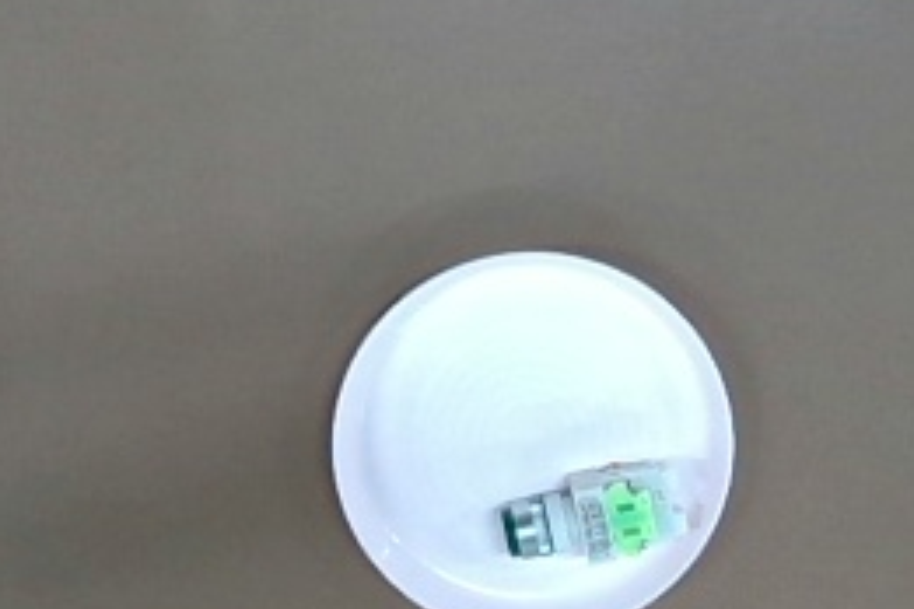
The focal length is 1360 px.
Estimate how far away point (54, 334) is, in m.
0.643
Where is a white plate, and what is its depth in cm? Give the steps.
Location: (523, 372)
Endpoints: (334, 444), (733, 444)
Size in pixels = 733 - 334 = 399 px
True size: about 18.5 cm
Depth = focal length * true size / size in pixels = 1360 * 18.5 / 399 = 63.1 cm
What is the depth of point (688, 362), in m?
0.625
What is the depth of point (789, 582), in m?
0.648
